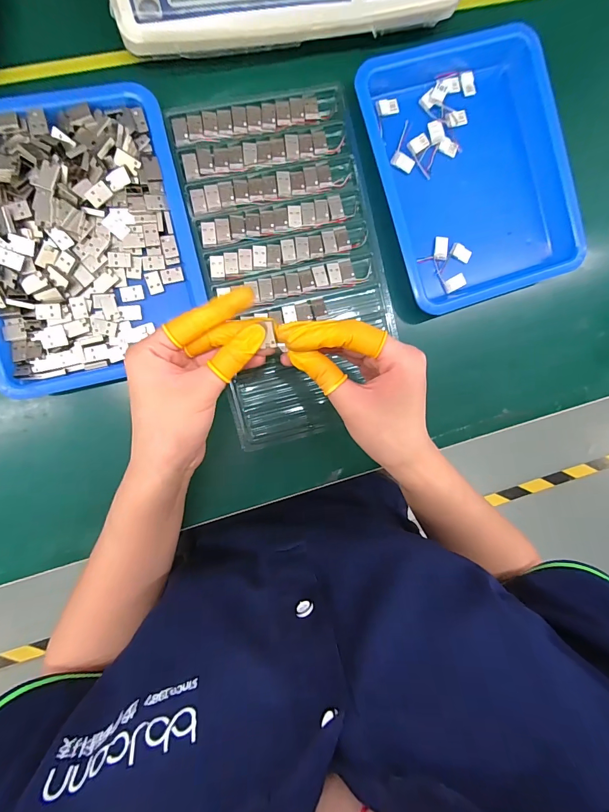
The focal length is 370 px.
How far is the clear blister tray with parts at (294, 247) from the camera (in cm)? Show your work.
Edge pixels: (250, 101), (323, 432)
Physical size: about 30.3 cm
Apparent size = sqrt((323 - 250)^2 + (432 - 101)^2) = 339 px
Depth = focal length * physical size / apparent size = 370 * 30.3 / 339 = 33.1 cm
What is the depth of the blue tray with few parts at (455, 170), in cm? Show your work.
Edge pixels: (442, 40), (506, 294)
Physical size: about 23.5 cm
Apparent size = sqrt((506 - 442)^2 + (294 - 40)^2) = 262 px
Depth = focal length * physical size / apparent size = 370 * 23.5 / 262 = 33.2 cm
